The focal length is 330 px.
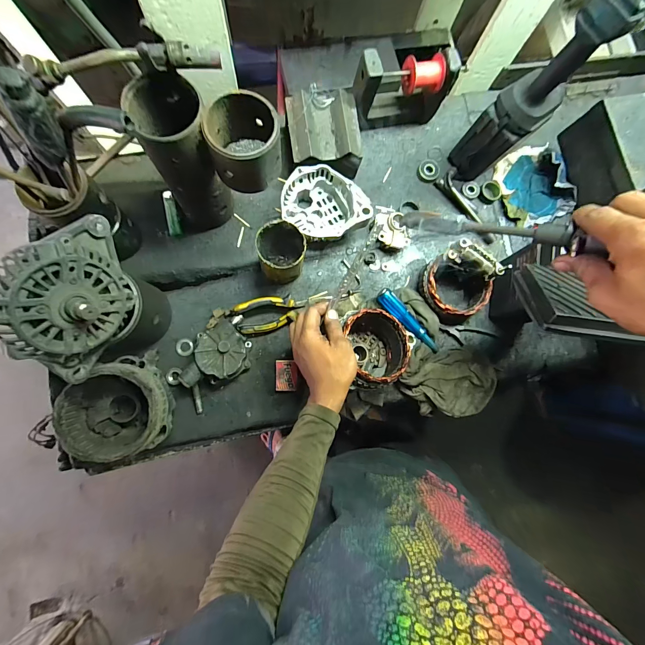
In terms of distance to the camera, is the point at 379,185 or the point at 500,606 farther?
the point at 379,185

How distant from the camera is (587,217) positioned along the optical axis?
268mm

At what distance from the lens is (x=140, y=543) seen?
4.217 feet

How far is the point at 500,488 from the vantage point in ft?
4.686

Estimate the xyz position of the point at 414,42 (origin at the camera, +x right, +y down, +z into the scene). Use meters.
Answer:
(0.275, -0.835, 0.971)

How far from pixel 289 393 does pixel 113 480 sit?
1146mm

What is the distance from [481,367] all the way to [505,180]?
1.274 feet

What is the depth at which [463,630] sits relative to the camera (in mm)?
216

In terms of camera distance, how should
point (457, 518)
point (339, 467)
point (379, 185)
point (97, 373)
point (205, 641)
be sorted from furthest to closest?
point (379, 185) → point (339, 467) → point (97, 373) → point (457, 518) → point (205, 641)

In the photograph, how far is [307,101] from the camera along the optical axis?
1.773ft

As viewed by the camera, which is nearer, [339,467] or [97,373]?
[97,373]

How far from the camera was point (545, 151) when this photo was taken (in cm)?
67.7

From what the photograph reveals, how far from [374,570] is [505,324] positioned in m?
0.496

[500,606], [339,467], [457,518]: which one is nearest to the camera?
[500,606]

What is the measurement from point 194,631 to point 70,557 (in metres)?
1.477

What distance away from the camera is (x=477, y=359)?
0.574 metres

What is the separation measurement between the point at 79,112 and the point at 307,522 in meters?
0.487

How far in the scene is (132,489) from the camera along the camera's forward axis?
4.256 feet

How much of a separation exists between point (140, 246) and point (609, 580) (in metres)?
2.278

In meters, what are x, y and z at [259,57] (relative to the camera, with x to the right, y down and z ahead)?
(-0.193, -0.811, 0.998)

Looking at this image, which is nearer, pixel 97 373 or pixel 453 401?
pixel 97 373

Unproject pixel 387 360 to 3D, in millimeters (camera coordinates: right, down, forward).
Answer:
(109, 64, 549)

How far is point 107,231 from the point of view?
1.309ft
